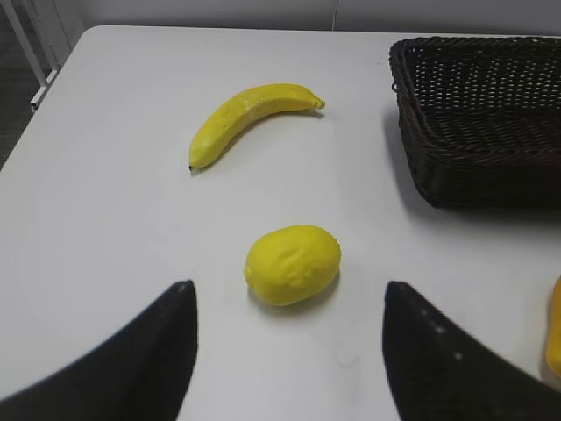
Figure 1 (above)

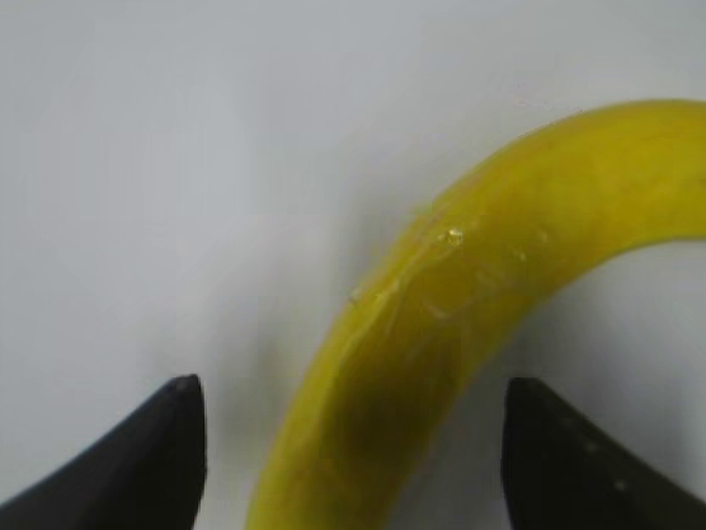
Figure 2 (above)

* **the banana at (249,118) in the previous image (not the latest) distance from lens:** 49.7 cm
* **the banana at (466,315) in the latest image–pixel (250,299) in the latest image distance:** 6.9 cm
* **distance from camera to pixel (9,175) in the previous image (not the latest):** 46.3 cm
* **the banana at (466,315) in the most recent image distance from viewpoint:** 14.1 cm
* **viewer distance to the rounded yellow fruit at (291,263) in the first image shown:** 33.5 cm
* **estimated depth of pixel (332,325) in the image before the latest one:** 35.9 cm
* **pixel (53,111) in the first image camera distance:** 53.3 cm
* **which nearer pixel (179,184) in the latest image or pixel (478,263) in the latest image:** Pixel (478,263) in the latest image
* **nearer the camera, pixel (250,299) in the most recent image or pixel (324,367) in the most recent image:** Pixel (324,367) in the most recent image
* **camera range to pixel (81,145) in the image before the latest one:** 49.6 cm
